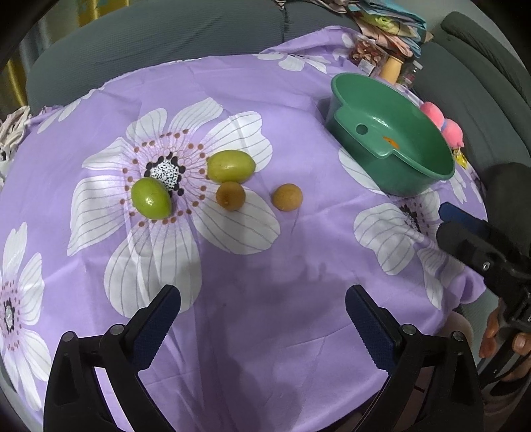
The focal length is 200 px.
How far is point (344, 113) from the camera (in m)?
0.171
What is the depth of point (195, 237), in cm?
17.3
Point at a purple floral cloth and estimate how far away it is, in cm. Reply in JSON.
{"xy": [262, 348], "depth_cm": 13.4}
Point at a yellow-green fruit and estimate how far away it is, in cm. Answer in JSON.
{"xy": [227, 165], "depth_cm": 17.6}
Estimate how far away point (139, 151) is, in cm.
17.1
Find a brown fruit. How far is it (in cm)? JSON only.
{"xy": [286, 198], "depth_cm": 18.0}
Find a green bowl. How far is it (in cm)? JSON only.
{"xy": [399, 162], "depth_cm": 16.4}
